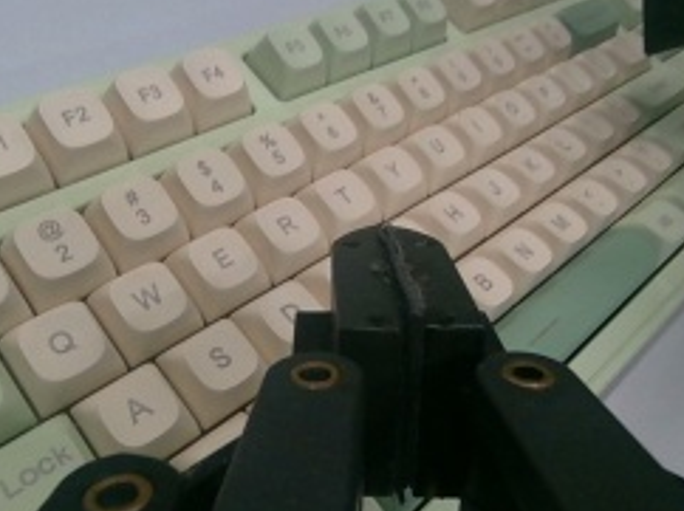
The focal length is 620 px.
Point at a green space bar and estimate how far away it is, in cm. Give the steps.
Position in the image: (549, 323)
Opposite edges: (563, 269), (607, 321)
Span in pixels = sqrt((607 - 563)**2 + (321 - 269)**2) = 68 px
Physical span ~ 1.7 cm
Depth = focal length * physical span / span in pixels = 620 * 1.7 / 68 = 15.5 cm
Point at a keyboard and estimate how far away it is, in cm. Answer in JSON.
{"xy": [18, 283], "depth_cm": 12.0}
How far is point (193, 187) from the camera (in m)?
0.138
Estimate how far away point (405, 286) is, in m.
0.088
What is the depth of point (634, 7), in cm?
25.0
